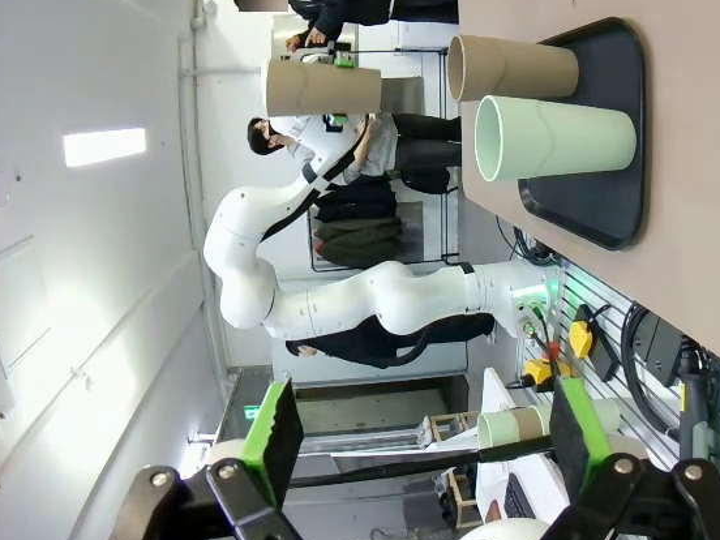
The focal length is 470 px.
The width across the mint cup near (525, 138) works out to 2.8 inches.
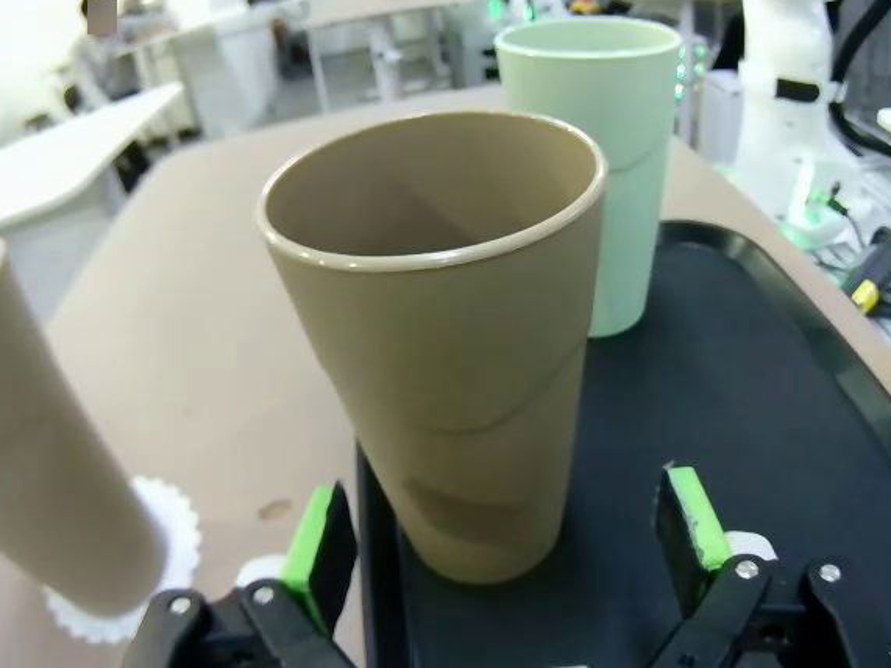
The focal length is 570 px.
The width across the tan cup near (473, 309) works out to 2.7 inches.
